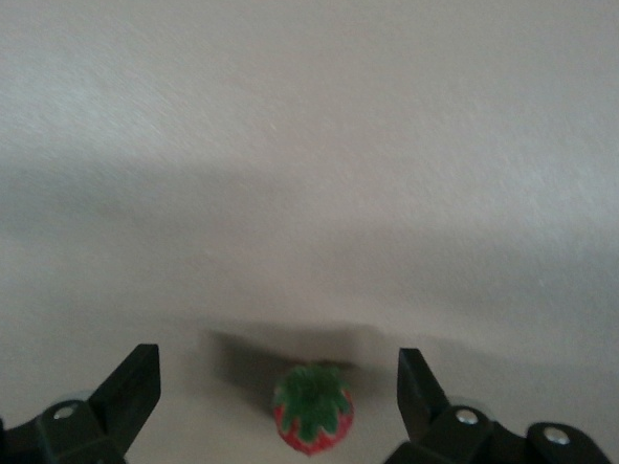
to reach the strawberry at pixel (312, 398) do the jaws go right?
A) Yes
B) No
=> A) Yes
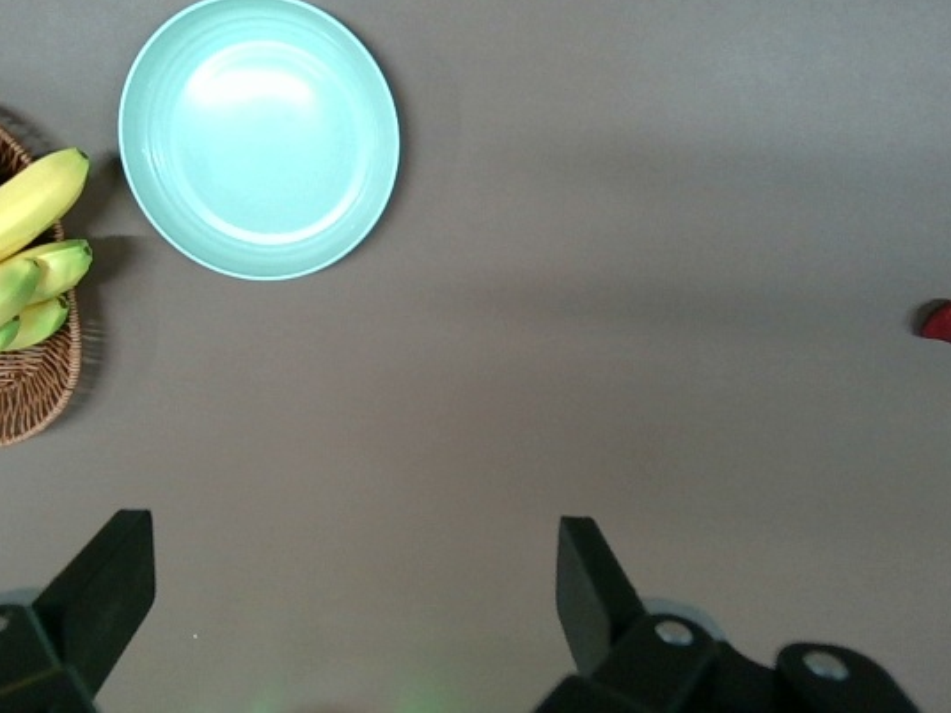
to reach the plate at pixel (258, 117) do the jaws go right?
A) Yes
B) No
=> B) No
